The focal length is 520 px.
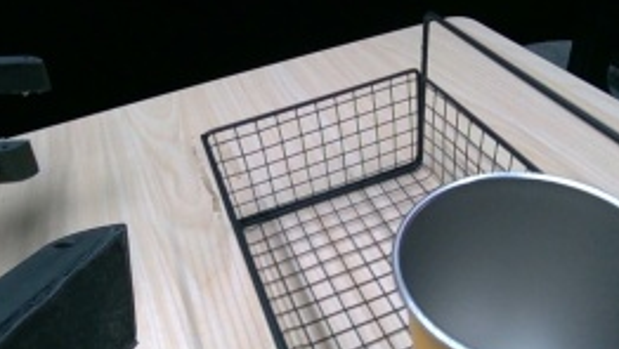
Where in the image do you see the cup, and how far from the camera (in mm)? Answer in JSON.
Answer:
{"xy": [520, 319], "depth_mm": 215}

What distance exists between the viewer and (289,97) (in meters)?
0.487

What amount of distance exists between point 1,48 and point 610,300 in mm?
963

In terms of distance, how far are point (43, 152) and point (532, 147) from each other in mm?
411

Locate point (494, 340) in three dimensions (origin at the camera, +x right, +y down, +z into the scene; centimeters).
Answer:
(8.4, 7.5, 22.4)

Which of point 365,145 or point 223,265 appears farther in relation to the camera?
point 365,145

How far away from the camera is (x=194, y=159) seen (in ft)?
1.398

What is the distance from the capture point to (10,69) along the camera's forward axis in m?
0.356

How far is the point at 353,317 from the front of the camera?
283mm

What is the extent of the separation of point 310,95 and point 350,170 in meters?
0.123

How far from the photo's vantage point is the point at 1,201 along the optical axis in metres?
0.411

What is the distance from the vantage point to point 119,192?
1.318 ft

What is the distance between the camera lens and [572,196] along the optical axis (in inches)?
7.08

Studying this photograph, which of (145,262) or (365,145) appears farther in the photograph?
(365,145)

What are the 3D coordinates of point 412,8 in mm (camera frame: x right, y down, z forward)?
(248, -399, 1247)

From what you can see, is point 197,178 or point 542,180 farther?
point 197,178

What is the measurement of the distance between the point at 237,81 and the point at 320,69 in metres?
0.084

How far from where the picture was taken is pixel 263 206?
36.8 cm
